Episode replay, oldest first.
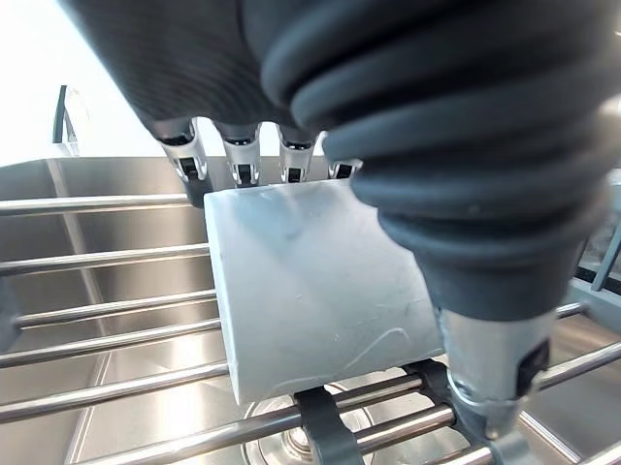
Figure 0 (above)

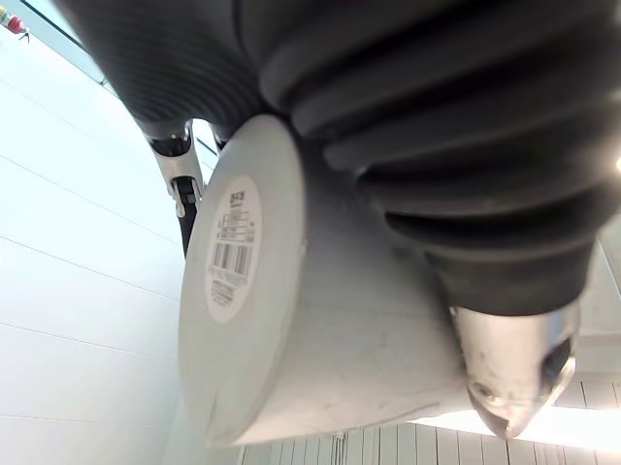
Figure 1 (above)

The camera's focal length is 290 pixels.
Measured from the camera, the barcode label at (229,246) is 8.3 cm away.
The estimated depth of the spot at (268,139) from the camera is 7.4 cm.
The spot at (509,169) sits 5.0 cm from the camera.
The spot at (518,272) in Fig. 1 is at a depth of 6.2 cm.
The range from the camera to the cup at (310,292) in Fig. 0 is 9.8 cm.
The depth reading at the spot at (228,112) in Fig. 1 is 8.4 cm.
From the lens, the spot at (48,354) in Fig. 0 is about 15.2 cm away.
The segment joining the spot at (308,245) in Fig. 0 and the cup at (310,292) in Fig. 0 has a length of 1.6 cm.
